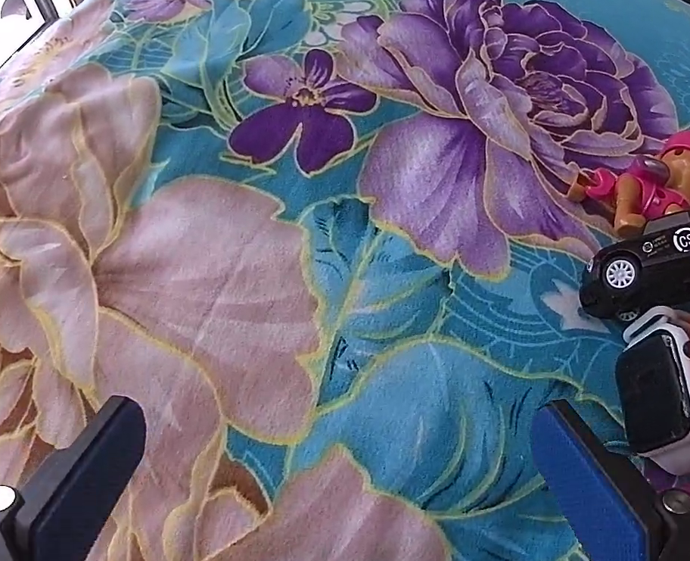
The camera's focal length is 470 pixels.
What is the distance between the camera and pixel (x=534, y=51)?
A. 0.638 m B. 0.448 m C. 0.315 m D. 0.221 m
D
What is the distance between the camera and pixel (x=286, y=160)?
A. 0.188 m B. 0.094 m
A
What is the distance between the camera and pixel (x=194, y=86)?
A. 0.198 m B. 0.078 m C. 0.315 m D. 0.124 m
A
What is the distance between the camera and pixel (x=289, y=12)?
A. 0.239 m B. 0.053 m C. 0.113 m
A
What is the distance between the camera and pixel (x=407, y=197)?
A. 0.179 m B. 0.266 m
A
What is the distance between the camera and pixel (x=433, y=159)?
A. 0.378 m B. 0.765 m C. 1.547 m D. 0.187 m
D
